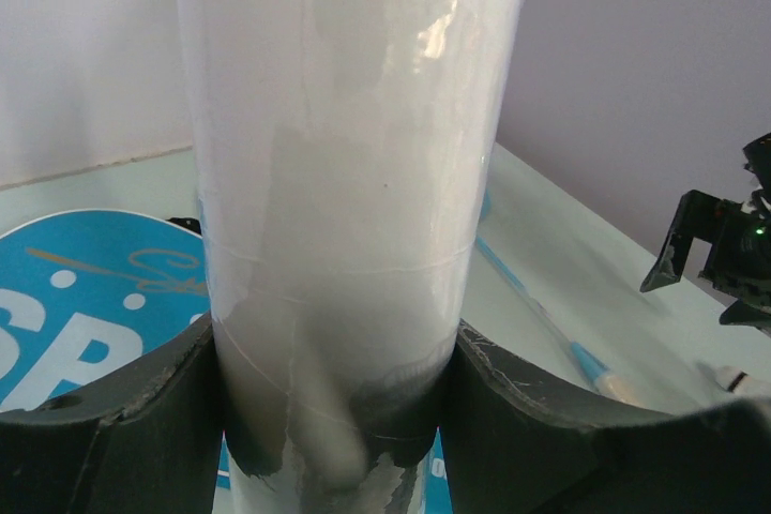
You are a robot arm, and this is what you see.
The distance separating the bag at 47,311 from the fingertips is thirty-eight centimetres.
In this image, the depth of the tube at 348,203 is roughly eight centimetres.
